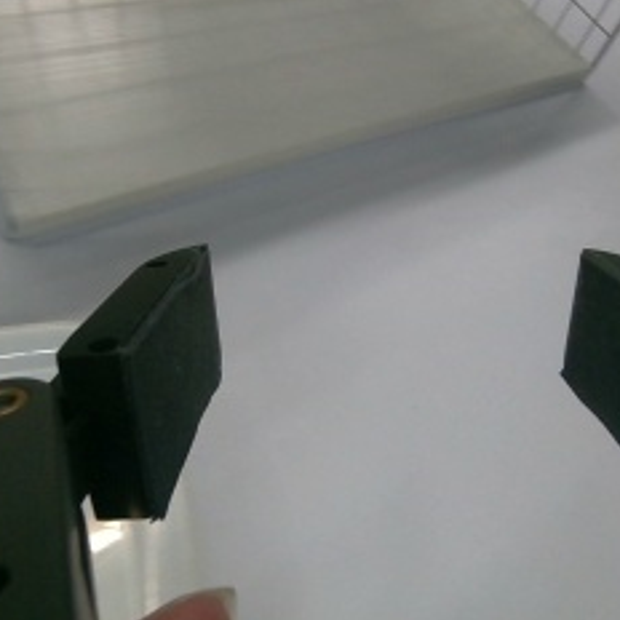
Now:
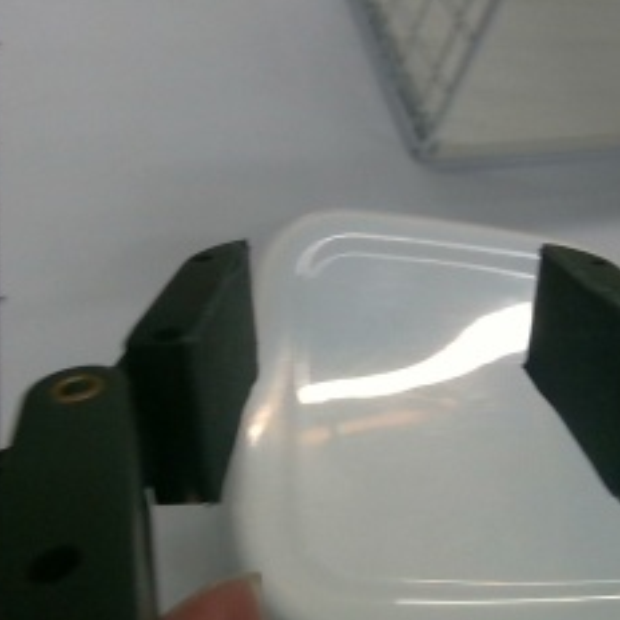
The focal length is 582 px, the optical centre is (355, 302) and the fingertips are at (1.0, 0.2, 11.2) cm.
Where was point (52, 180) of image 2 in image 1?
out of view
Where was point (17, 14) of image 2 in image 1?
out of view
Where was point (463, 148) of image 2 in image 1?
[53, 217]
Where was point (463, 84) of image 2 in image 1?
[50, 148]
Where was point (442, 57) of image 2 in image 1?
[27, 124]
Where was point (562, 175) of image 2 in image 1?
[187, 214]
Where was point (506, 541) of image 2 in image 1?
out of view
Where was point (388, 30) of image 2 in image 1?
out of view
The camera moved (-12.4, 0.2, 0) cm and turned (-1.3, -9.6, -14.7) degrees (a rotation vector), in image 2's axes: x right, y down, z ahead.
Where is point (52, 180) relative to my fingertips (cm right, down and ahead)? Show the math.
Match in image 1: out of view, so can't triangulate
Estimated depth ≈ 22.2 cm
Right of the camera = (x - centre x) * depth / focal length = (52 - 355) * 22.2 / 582 = -11.6 cm
Down from the camera = (y - centre y) * depth / focal length = (180 - 302) * 22.2 / 582 = -4.7 cm
Offset = (right, down, depth) - fingertips = (-11.6, -4.7, 22.2) - (1.0, 0.2, 11.2) = (-12.6, -4.9, 11.0) cm
Would closing now pinch that exact spot? no
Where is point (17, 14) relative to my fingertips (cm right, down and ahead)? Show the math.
Match in image 1: out of view, so can't triangulate
Estimated depth ≈ 25.6 cm
Right of the camera ≈ -15.1 cm
Down from the camera ≈ -12.8 cm
Offset = (right, down, depth) - fingertips = (-15.1, -12.8, 25.6) - (1.0, 0.2, 11.2) = (-16.1, -13.0, 14.4) cm
Would closing now pinch that exact spot? no
